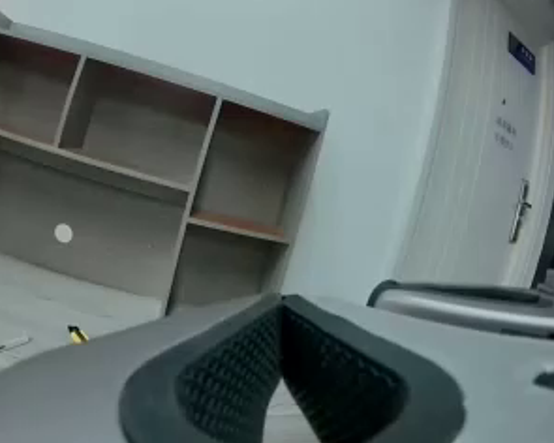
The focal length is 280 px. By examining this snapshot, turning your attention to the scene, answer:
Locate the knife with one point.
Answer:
(77, 335)

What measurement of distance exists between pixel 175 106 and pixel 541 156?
1.831 m

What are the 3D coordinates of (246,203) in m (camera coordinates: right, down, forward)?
(-0.083, -0.048, 0.779)

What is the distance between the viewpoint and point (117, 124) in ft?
2.069

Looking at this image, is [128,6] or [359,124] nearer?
[128,6]

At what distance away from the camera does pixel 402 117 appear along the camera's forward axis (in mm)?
856

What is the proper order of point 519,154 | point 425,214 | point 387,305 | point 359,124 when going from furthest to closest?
point 519,154 > point 425,214 > point 359,124 > point 387,305

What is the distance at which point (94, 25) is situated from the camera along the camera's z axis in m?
0.539

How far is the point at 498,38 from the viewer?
0.950 meters

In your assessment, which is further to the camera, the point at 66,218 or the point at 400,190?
the point at 400,190

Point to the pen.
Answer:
[0,348]

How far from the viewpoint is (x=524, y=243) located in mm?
1306

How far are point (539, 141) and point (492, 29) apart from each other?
0.703 meters

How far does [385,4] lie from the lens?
2.419ft

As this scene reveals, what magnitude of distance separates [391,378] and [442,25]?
1231 millimetres

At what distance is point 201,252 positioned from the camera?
2.537ft

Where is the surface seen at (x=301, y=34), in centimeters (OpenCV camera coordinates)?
(7.1, -53.4, 69.6)

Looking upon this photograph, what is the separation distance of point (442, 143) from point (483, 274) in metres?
0.744

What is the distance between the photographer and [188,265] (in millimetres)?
772
